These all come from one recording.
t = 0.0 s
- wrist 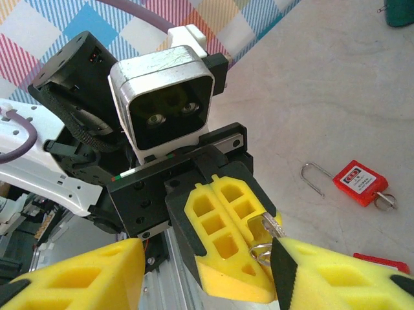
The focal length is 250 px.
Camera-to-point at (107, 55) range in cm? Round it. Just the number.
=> 18
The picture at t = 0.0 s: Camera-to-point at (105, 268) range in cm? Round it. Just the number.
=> 7
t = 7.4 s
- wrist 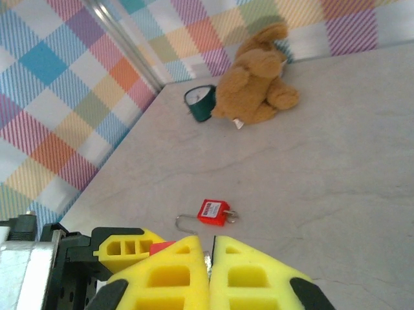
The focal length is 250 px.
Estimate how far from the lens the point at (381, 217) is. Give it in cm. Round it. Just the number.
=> 31
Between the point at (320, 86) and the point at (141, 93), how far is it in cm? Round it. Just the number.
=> 63
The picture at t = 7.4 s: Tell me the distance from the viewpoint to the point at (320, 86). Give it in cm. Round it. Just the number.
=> 52
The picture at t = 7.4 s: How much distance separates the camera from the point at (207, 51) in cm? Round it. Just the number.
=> 73
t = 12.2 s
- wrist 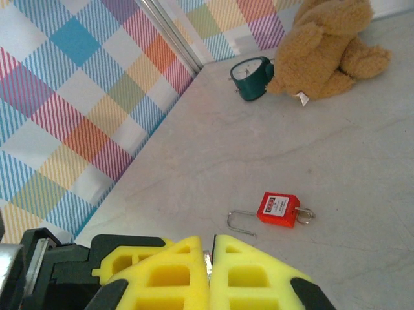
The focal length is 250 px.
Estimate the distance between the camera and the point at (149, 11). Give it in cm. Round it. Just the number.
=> 75
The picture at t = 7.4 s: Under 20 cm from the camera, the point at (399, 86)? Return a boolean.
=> false
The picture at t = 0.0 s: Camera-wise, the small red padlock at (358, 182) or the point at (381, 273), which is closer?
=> point at (381, 273)
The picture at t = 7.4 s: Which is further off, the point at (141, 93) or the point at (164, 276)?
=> point at (141, 93)
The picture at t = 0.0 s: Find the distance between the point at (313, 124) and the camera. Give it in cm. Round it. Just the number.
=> 41
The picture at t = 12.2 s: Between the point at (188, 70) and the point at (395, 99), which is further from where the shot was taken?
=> point at (188, 70)
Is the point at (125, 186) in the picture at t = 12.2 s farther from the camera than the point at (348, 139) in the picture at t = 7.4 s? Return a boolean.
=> true
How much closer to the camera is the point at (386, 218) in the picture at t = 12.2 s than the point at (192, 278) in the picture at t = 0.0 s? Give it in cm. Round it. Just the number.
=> 14
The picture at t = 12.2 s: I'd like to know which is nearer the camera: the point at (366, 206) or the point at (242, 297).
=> point at (242, 297)
